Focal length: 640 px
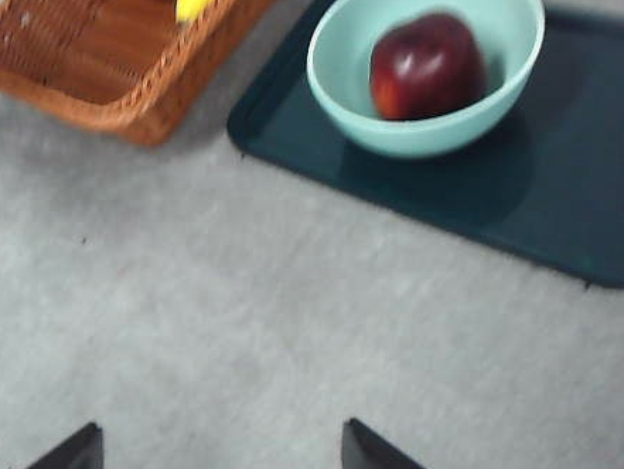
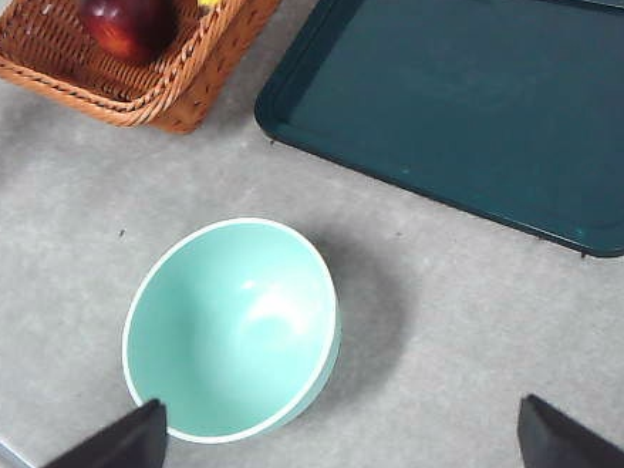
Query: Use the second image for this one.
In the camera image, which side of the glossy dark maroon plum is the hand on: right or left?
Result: Right
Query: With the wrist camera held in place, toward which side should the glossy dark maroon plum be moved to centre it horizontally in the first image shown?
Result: Left
